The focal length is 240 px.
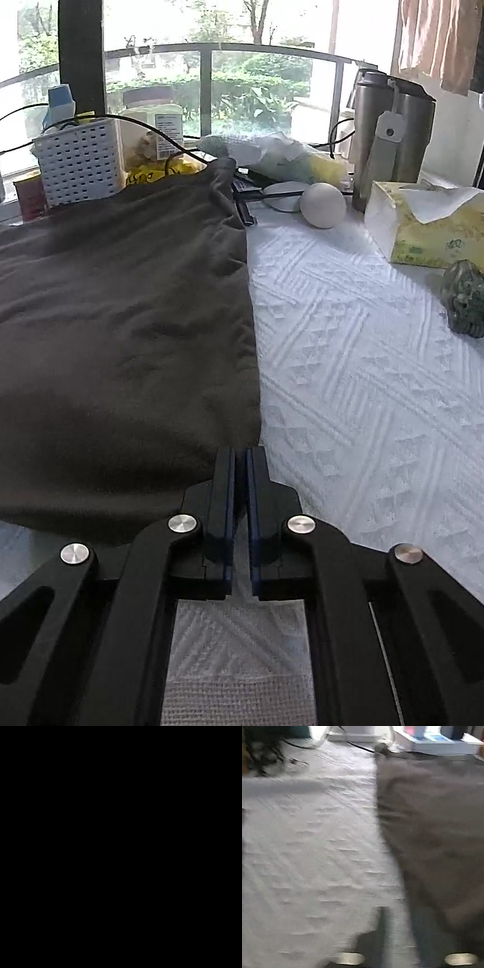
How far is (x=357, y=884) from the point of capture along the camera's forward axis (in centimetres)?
19.5

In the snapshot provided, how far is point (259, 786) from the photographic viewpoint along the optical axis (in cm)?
27.3

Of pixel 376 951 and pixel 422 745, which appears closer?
pixel 376 951

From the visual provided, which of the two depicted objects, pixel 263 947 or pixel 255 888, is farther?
pixel 255 888

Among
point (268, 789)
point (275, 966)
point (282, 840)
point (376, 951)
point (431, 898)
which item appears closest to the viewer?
point (376, 951)

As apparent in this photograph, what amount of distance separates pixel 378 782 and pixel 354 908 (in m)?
0.18

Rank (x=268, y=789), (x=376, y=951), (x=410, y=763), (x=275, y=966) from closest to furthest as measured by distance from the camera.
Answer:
(x=376, y=951), (x=275, y=966), (x=268, y=789), (x=410, y=763)

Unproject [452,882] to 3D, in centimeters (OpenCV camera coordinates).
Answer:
(7.5, 3.0, 18.8)

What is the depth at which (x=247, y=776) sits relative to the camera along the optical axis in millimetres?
300

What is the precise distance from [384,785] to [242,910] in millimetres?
210

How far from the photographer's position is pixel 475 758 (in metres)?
0.38

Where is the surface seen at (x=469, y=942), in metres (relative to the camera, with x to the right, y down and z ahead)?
(0.075, 0.070, 0.149)

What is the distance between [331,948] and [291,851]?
0.328 feet

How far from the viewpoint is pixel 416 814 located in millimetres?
248

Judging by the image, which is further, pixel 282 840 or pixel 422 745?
pixel 422 745

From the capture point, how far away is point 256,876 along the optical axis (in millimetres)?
191

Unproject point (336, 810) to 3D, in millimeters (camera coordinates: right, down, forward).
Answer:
(-30, -40, 260)

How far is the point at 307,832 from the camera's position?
0.23 metres

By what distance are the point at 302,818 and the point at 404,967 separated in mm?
177

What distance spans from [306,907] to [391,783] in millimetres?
184

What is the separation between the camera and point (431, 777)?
12.64 inches

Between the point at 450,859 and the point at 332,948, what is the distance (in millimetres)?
129

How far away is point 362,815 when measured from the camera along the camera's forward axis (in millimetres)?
258
